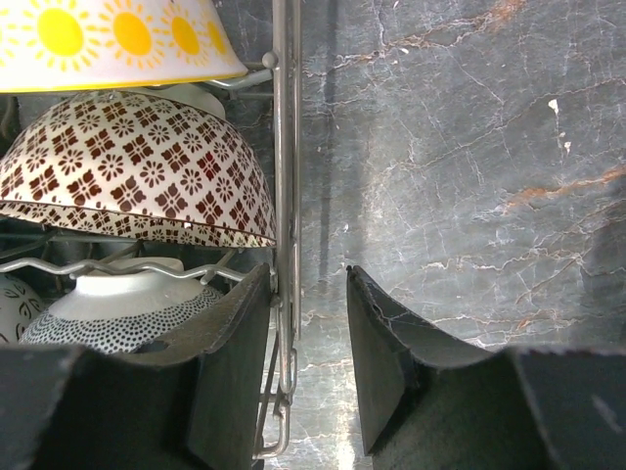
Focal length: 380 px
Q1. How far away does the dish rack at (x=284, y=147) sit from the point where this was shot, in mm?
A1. around 122 millimetres

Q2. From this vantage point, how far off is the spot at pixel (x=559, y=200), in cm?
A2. around 22.0 centimetres

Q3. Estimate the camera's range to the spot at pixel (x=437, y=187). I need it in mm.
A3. around 220 millimetres

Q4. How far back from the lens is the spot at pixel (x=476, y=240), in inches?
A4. around 9.1 inches

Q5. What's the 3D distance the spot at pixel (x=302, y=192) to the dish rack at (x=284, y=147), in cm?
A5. around 10.2 centimetres

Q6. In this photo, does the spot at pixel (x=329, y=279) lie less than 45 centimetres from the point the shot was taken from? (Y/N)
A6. Y

